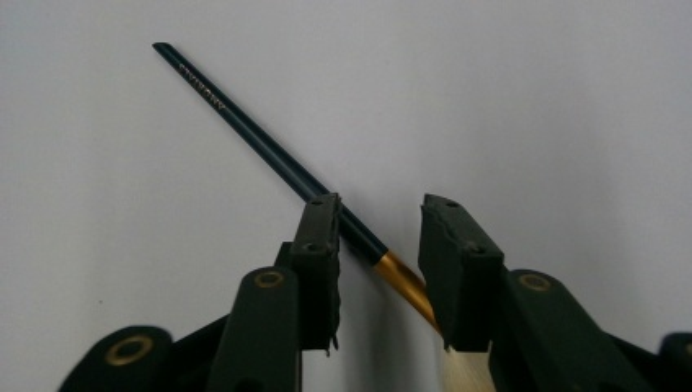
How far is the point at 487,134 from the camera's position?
12.0 cm

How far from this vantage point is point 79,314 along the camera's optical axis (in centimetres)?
11.4

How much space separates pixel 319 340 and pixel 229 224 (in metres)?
0.060

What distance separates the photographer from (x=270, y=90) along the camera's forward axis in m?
0.125

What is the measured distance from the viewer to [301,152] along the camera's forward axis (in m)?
0.121

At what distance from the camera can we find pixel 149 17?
0.131 metres

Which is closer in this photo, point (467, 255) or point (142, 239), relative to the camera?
point (467, 255)

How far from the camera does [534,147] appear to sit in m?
0.119

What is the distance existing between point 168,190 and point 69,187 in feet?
0.116

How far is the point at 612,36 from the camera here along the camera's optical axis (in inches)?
4.93

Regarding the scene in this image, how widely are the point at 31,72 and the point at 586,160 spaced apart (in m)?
0.199

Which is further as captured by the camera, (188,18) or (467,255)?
(188,18)

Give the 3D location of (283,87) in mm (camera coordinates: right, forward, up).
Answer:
(-22, 125, 38)

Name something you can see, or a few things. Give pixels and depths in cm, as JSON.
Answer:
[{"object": "dark paintbrush", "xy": [270, 151], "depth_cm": 11.6}]

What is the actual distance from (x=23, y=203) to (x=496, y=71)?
0.559ft

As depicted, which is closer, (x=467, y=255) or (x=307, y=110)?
(x=467, y=255)

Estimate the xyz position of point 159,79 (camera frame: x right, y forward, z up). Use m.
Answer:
(-0.067, 0.127, 0.042)

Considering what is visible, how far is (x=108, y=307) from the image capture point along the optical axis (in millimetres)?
115
